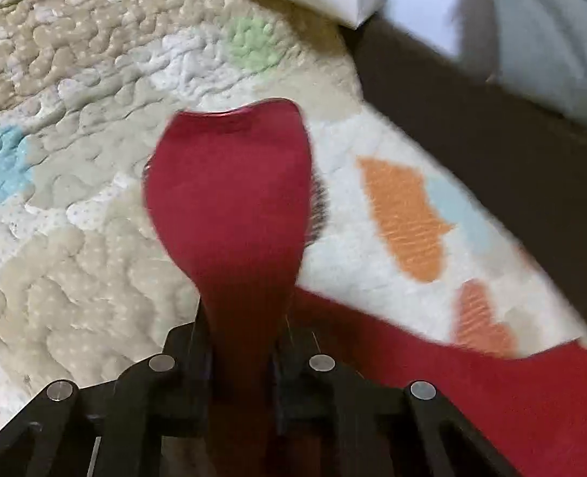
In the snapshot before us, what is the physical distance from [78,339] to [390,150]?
264 millimetres

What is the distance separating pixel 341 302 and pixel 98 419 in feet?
0.41

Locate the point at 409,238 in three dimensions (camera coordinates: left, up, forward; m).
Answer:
(-0.078, -0.001, 0.213)

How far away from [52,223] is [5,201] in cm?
3.1

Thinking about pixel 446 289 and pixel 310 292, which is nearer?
pixel 310 292

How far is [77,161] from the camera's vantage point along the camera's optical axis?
0.14m

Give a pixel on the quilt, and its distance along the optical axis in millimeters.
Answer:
[26,247], 106 millimeters

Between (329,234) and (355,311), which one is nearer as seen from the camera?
(355,311)

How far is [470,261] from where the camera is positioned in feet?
0.76

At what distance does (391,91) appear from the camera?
33.7 cm

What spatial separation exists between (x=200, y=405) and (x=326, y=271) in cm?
11.1

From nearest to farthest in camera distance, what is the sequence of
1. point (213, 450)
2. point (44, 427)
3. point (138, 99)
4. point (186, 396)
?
point (44, 427), point (186, 396), point (213, 450), point (138, 99)

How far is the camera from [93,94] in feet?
0.54

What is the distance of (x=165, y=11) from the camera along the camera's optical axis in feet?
0.67

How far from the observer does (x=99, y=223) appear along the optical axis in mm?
129

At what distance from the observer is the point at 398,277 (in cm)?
19.0

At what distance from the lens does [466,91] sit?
303 millimetres

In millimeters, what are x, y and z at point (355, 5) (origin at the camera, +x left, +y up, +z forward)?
(-71, 226, 268)
